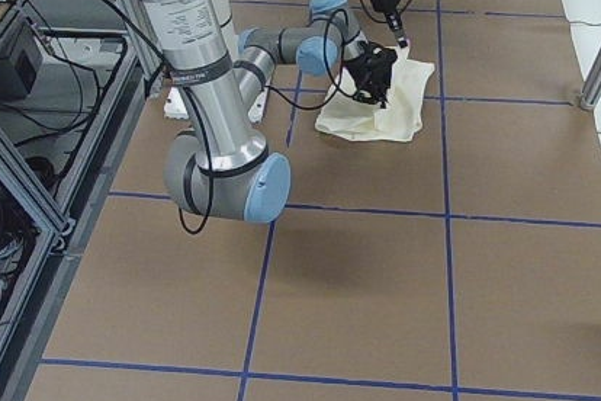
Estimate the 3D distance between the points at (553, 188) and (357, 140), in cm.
49.3
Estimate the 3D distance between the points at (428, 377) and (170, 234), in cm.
64.4
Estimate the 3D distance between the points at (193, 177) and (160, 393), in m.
0.42
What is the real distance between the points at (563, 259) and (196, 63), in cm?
86.9
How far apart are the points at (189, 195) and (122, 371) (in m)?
0.40
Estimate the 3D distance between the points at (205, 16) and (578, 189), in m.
0.96
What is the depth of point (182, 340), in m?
1.06
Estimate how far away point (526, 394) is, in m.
1.00
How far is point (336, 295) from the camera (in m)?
1.12
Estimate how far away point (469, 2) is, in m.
1.73
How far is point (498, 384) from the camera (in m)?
1.01
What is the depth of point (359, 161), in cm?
132.8
